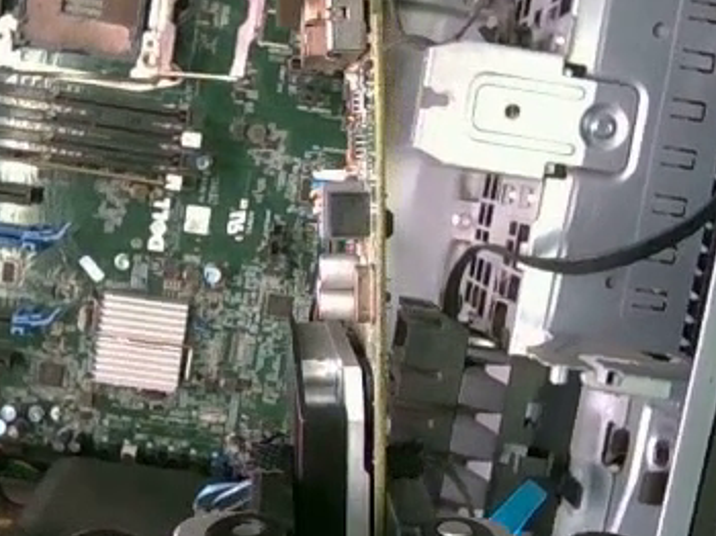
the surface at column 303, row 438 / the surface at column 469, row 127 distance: 20.5 centimeters
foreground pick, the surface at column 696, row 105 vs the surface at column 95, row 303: the surface at column 696, row 105
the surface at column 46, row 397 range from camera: 39.1 centimeters
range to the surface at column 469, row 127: 31.5 centimeters
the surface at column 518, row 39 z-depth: 34.4 centimeters
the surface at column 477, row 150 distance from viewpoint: 31.6 centimeters
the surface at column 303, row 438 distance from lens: 13.5 centimeters
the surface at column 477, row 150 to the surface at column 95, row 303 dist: 19.5 centimeters
